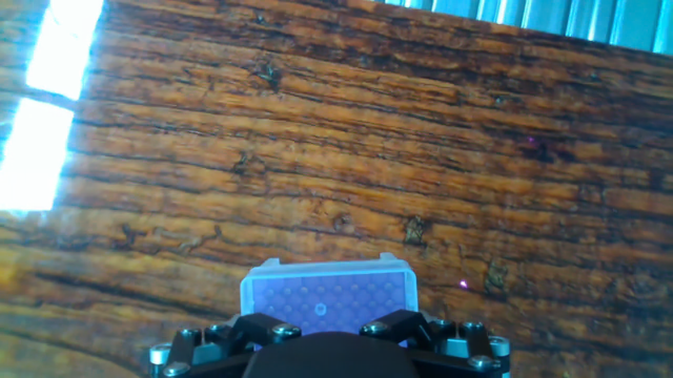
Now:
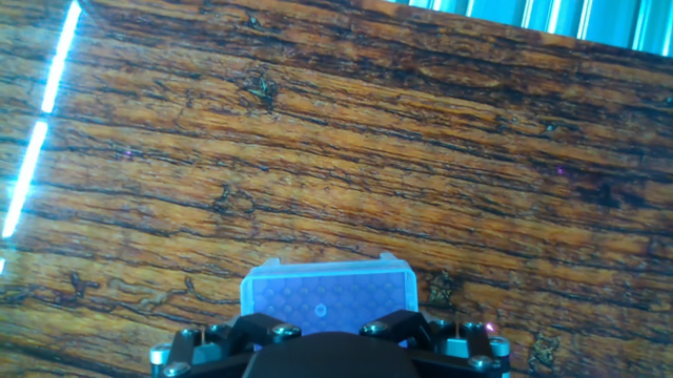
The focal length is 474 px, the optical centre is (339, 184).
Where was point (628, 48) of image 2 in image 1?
[561, 35]
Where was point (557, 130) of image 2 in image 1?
[504, 102]
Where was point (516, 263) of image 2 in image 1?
[473, 208]
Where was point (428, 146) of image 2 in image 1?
[402, 117]
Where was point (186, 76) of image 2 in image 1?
[208, 64]
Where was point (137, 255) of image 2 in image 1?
[175, 209]
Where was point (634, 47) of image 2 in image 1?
[566, 33]
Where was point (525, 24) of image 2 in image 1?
[479, 16]
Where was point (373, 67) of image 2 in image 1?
[358, 54]
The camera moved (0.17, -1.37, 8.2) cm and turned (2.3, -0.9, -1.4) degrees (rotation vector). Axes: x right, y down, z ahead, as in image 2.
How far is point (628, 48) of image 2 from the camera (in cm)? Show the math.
Same point in image 1: (561, 35)
Lens distortion: small
With the camera's turn undone = (561, 35) rotated by (-2.3, 0.9, 1.4) degrees = (571, 60)
Parallax in x = 571 - 628 = -57 px
Pixels from centre = 571 - 339 = 232 px
Depth = (focal length * move right - pixels from centre * move ahead) / parallax = (474 * 0.17 - 232 * 8.2) / (-57) = (80.58 - 1902.4) / (-57) = -1821.82 / (-57) = 32.0 cm
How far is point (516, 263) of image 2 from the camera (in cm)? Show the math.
Same point in image 1: (473, 208)
Lens distortion: small
With the camera's turn undone = (473, 208) rotated by (-2.3, 0.9, 1.4) degrees = (481, 231)
Parallax in x = 481 - 516 = -35 px
Pixels from centre = 481 - 339 = 142 px
Depth = (focal length * move right - pixels from centre * move ahead) / parallax = (474 * 0.17 - 142 * 8.2) / (-35) = (80.58 - 1164.4) / (-35) = -1083.82 / (-35) = 31.0 cm
